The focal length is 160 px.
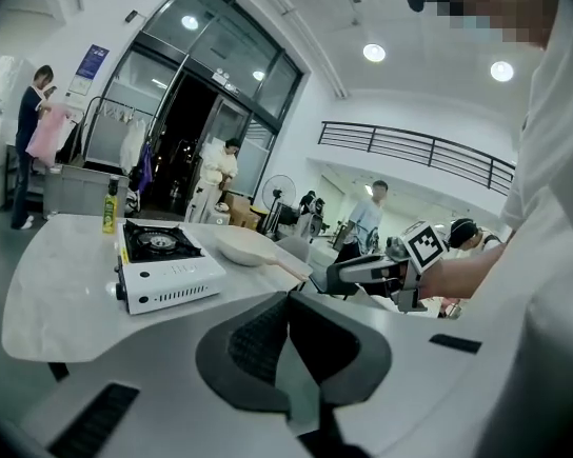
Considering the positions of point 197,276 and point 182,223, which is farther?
point 182,223

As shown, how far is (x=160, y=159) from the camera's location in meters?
2.176

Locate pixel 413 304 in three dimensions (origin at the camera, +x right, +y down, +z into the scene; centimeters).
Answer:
(22.7, 14.1, 23.0)

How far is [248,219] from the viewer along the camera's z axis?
9.813 ft

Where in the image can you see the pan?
[243,246]

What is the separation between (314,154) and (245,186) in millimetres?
2277

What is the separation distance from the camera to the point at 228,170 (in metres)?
2.279

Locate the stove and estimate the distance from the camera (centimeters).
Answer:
(165, 266), 33.7 centimeters

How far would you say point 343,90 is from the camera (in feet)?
11.664

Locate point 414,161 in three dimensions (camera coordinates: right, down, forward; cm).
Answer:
(298.3, -152.2, 291.4)

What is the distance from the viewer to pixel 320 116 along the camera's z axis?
4.022 metres

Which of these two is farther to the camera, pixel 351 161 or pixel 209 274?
pixel 351 161

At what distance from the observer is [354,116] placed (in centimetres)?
368.9

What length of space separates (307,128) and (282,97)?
1.066 metres

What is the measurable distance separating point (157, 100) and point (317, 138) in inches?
162.41

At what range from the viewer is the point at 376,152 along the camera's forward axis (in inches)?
134.30

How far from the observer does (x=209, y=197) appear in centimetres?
219.9

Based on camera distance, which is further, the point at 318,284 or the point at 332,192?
the point at 332,192

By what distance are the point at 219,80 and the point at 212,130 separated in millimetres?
933
